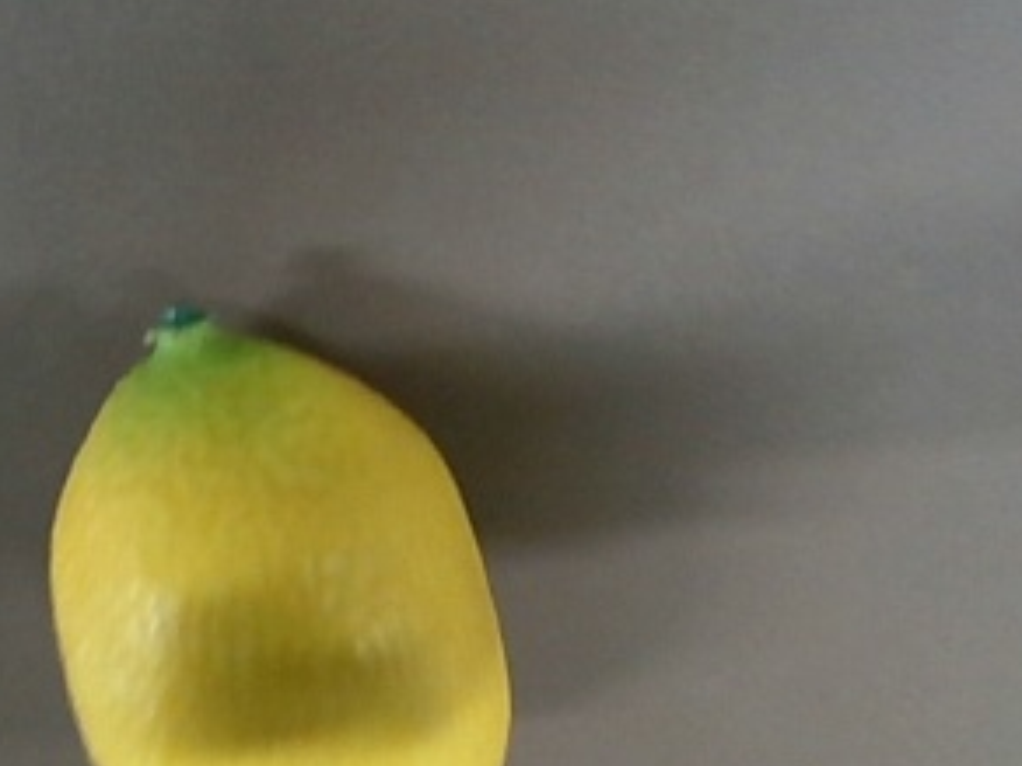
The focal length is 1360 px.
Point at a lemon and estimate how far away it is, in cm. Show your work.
Position in the image: (278, 631)
Opposite edges: (59, 654), (481, 554)
Size in pixels = √((481 - 59)² + (654 - 554)²) = 434 px
True size ≈ 6.2 cm
Depth = focal length × true size / size in pixels = 1360 × 6.2 / 434 = 19.4 cm
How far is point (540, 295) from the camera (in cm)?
21.0
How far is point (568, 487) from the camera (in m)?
0.23
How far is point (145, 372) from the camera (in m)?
0.20
